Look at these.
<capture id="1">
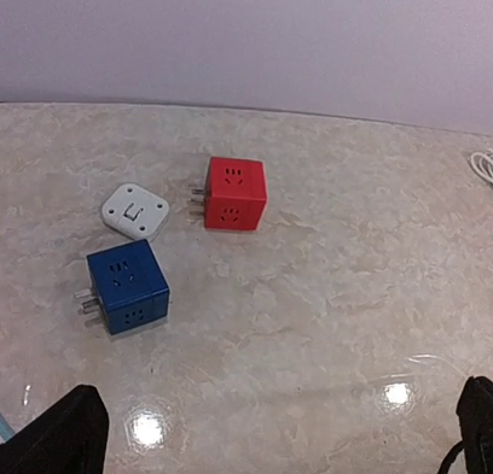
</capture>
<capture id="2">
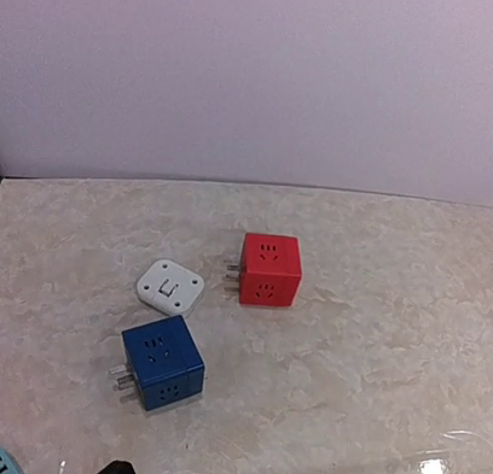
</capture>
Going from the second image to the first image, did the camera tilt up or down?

down

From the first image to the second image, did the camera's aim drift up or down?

up

